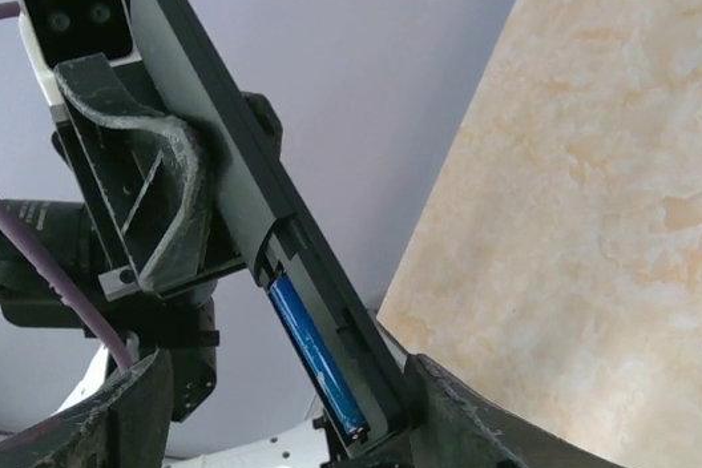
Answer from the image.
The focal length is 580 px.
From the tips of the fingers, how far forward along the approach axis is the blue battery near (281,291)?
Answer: About 0.014 m
